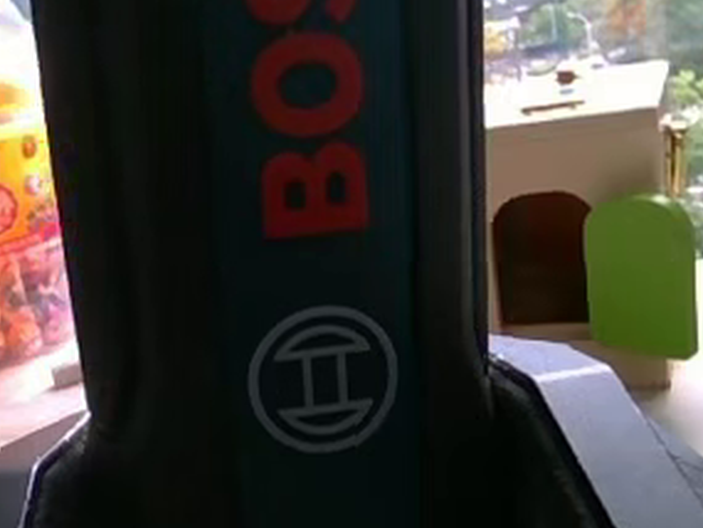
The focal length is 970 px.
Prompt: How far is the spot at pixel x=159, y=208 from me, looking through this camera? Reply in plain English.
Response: It's roughly 2.7 in from the lens.

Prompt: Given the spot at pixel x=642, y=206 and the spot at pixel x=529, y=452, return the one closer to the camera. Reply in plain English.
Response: The nearer one is the spot at pixel x=529, y=452.

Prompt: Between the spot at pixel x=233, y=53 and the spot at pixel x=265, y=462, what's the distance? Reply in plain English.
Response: Around 1.2 in.

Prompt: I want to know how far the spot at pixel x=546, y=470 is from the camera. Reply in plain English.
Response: 2.9 in or so.

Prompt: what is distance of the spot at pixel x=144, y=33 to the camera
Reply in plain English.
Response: Approximately 2.6 in.

